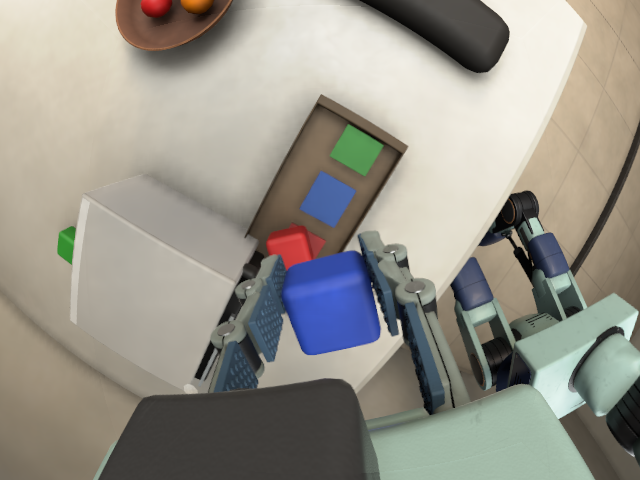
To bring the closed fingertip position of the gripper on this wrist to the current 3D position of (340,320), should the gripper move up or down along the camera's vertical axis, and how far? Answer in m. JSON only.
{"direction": "down", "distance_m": 0.023}

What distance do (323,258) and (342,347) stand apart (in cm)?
5.5

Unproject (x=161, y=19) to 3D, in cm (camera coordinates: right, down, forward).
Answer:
(-21.9, -30.4, 29.2)

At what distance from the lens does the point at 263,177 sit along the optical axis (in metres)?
0.381

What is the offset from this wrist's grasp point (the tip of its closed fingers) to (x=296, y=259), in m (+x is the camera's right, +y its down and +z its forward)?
(-0.030, 0.003, 0.184)

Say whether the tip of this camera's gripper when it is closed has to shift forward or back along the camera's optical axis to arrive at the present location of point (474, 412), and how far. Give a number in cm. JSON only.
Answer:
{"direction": "back", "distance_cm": 13.2}

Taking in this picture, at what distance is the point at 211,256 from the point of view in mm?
293

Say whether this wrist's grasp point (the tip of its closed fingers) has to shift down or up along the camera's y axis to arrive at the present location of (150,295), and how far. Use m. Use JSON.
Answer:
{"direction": "down", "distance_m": 0.039}

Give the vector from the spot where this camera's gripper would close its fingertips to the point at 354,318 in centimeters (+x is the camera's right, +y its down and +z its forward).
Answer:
(1.7, 2.2, -1.2)

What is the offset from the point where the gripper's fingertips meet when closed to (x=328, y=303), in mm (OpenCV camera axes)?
(2, 13, -15)

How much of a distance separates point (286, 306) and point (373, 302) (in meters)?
0.048

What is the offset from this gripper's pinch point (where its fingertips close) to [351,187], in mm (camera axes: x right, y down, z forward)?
(37, -86, 194)

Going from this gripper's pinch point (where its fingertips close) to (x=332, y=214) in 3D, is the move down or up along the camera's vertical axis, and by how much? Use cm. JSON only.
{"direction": "up", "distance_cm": 5.2}

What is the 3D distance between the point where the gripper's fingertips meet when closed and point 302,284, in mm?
18

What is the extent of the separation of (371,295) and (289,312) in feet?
0.149

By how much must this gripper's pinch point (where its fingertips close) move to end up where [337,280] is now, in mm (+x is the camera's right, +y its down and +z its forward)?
(7, 0, -17)

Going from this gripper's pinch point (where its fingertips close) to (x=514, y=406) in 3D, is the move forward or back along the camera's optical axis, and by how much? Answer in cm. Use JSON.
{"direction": "back", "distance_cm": 13.4}

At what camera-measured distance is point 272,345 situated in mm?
132

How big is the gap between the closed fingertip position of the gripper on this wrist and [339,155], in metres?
0.212

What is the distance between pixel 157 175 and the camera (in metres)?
0.378
